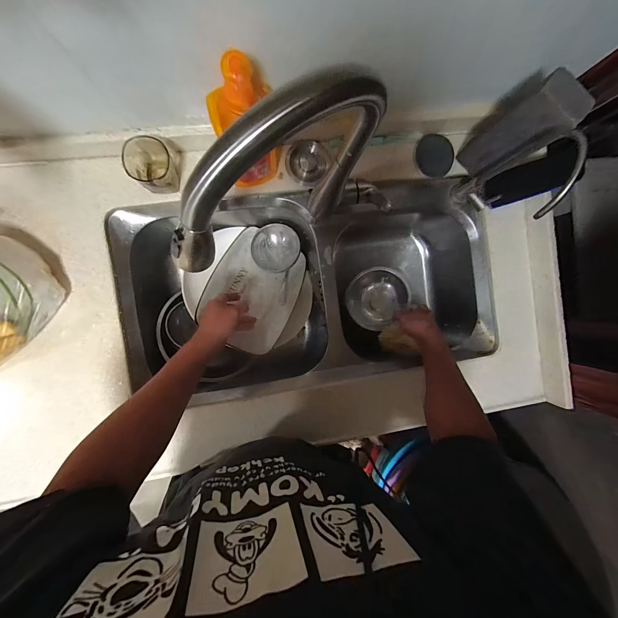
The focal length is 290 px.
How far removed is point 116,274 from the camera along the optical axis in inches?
21.70

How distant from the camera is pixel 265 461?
0.387 m

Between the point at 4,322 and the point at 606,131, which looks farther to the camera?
the point at 606,131

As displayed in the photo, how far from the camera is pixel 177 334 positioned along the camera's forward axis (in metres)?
0.629

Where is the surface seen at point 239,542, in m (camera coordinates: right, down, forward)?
(-0.060, 0.202, 0.251)

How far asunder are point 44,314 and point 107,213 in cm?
20.7

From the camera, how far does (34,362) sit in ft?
1.724

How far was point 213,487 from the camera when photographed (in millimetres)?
329

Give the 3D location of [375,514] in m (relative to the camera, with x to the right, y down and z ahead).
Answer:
(0.066, 0.206, 0.290)

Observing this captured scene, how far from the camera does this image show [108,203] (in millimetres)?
531

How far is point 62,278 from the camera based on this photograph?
517 mm

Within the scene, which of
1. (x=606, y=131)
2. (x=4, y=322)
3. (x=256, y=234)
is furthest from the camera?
(x=606, y=131)

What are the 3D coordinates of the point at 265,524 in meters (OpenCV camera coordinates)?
(-0.040, 0.200, 0.269)

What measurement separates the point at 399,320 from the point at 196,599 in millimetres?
535

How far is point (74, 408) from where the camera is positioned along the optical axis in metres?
0.543

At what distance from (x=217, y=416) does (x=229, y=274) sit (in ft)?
1.013

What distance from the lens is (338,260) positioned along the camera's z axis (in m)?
0.755

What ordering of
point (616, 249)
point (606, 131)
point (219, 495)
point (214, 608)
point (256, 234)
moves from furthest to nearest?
point (606, 131) → point (616, 249) → point (256, 234) → point (219, 495) → point (214, 608)

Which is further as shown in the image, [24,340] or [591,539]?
[591,539]

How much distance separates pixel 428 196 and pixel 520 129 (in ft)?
0.710

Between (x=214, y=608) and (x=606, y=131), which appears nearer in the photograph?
(x=214, y=608)

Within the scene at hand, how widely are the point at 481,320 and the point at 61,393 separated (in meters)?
0.871

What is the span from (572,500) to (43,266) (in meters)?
1.175
